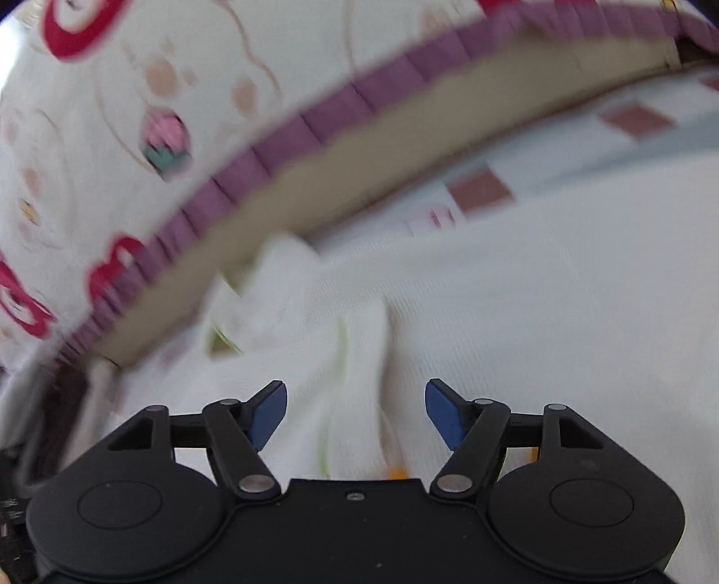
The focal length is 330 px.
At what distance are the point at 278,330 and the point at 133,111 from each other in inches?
11.39

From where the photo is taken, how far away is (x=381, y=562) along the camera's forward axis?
3.9cm

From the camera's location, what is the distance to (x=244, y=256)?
38.9 centimetres

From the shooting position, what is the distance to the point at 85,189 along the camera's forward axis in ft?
0.979

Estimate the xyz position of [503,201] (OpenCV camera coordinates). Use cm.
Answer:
(11.8, -8.6, 23.2)

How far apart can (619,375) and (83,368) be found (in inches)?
31.11

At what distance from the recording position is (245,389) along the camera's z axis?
22.4 cm

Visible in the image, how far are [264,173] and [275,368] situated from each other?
0.210 m

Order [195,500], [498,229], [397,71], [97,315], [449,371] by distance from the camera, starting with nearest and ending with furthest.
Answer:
[195,500]
[449,371]
[498,229]
[397,71]
[97,315]

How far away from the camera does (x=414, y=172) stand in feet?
1.066

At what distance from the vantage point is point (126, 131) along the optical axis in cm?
26.3

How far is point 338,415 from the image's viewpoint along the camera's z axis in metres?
0.170

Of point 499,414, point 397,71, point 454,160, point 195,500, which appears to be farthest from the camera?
point 454,160

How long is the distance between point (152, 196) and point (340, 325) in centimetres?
28.8

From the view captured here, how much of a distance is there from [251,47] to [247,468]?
0.330m

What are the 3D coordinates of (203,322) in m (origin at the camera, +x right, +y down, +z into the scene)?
(-0.164, 0.011, 0.340)

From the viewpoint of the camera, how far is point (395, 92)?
0.865 ft

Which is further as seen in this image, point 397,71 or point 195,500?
point 397,71

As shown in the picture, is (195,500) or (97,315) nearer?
(195,500)

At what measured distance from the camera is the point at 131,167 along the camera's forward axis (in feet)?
0.961

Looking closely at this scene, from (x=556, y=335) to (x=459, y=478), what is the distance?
0.383 ft

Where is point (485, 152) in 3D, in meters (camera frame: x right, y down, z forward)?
(0.132, -0.160, 0.288)
